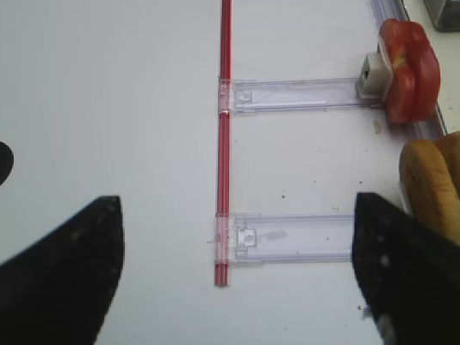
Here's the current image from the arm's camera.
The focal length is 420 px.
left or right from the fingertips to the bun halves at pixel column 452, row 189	right
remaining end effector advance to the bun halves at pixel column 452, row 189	0.111 m
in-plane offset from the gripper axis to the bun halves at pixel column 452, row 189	right: 0.126 m, down: 0.053 m
